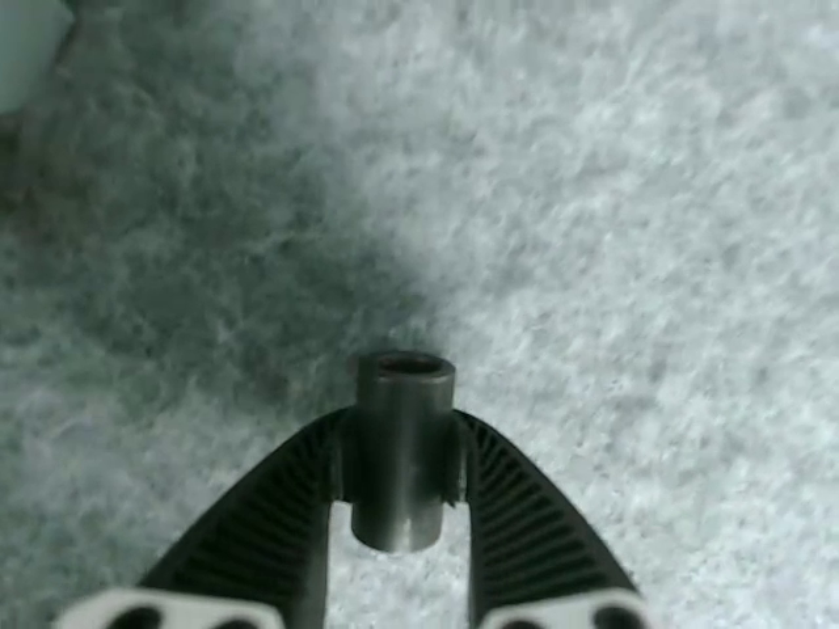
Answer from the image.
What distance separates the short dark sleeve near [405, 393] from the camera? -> 104mm
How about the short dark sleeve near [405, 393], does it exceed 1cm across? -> yes
